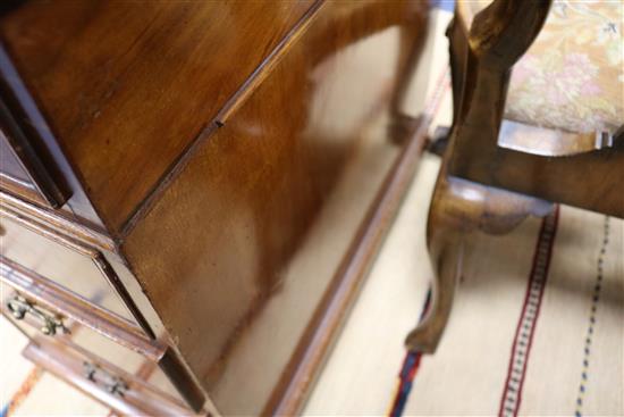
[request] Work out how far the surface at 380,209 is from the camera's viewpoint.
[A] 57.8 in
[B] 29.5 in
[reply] A
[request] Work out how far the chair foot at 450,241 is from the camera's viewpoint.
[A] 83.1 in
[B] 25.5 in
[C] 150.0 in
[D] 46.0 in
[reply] D
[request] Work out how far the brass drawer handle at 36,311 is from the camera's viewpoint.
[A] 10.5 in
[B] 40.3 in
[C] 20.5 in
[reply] B
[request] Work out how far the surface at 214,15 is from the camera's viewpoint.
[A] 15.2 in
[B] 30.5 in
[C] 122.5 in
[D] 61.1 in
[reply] B
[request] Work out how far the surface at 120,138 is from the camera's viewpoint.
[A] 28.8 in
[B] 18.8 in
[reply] A
